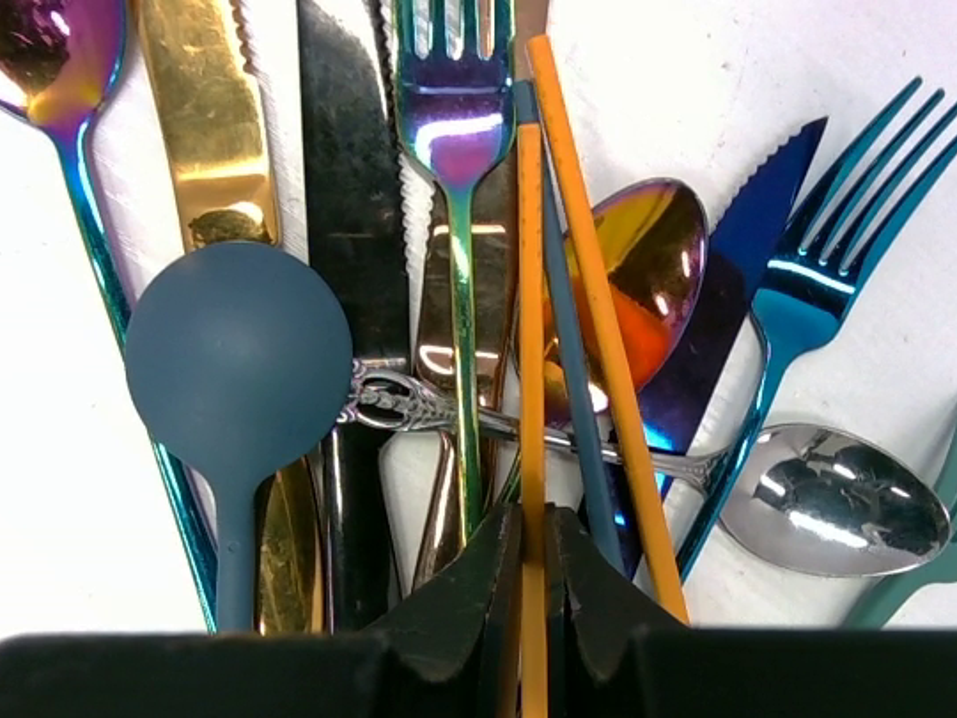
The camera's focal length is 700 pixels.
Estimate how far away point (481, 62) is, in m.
0.13
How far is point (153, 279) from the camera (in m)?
0.13
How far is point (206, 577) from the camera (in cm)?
15.1
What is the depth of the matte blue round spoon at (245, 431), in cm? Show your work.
Actual size ≈ 3.3 cm
Endpoints: (178, 457), (348, 393)
Size in pixels = √((348 - 178)² + (457 - 393)²) = 182 px
Distance = focal length · actual size / size in pixels = 700 · 3.3 / 182 = 12.7 cm
